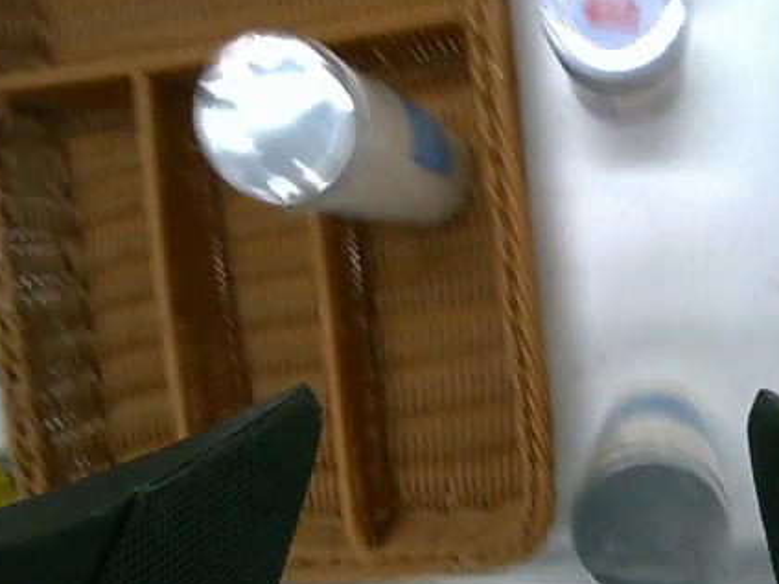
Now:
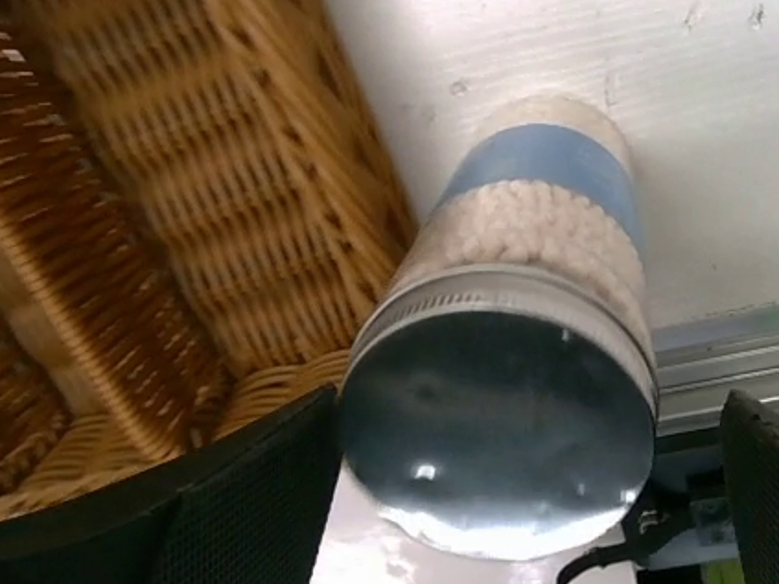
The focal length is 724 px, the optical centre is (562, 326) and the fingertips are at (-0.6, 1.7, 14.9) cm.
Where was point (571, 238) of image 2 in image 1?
[689, 443]
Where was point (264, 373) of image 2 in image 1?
[417, 512]
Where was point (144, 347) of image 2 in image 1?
[364, 471]
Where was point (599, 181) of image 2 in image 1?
[698, 424]
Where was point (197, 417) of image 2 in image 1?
[375, 527]
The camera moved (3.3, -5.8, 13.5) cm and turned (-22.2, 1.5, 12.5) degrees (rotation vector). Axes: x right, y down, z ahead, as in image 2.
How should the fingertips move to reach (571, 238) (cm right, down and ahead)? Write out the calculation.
Same point in image 1: (689, 443)
Lens distortion: small
With the camera's turn undone = (689, 443) rotated by (22.2, -1.5, -12.5) degrees = (663, 132)
Parallax in y = 132 − 238 = -106 px
Pixels from centre = 132 − 326 = -194 px
Depth = (focal length × move down − pixels from centre × move ahead) ÷ parallax = (724 × (-5.8) − (-194) × 13.5) ÷ (-106) = (-4199.2 − (-2619)) ÷ (-106) = -1580.2 ÷ (-106) = 14.9 cm
Right of the camera = (x − centre x) × depth ÷ focal length = (571 − 562) × 14.9 ÷ 724 = 0.2 cm
Down from the camera = (y − centre y) × depth ÷ focal length = (238 − 326) × 14.9 ÷ 724 = -1.8 cm
From the fingertips = (right, down, depth) − fingertips = (0.2, -1.8, 14.9) − (-0.6, 1.7, 14.9) = (0.8, -3.5, 0.0) cm
Between the fingers? no
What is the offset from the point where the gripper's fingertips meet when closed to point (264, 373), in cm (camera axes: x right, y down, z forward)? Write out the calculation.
Same point in image 1: (417, 512)
Lens distortion: small
With the camera's turn undone = (417, 512) rotated by (22.2, -1.5, -12.5) degrees = (414, 258)
Parallax in x = 414 − 264 = 150 px
Pixels from centre = 414 − 562 = -148 px
Depth = (focal length × move right − pixels from centre × move ahead) ÷ parallax = (724 × 3.3 − (-148) × 13.5) ÷ 150 = (2389.2 − (-1998)) ÷ 150 = 4387.2 ÷ 150 = 29.2 cm
Right of the camera = (x − centre x) × depth ÷ focal length = (264 − 562) × 29.2 ÷ 724 = -12.0 cm
Down from the camera = (y − centre y) × depth ÷ focal length = (373 − 326) × 29.2 ÷ 724 = 1.9 cm
From the fingertips = (right, down, depth) − fingertips = (-12.0, 1.9, 29.2) − (-0.6, 1.7, 14.9) = (-11.4, 0.2, 14.3) cm
Between the fingers? no
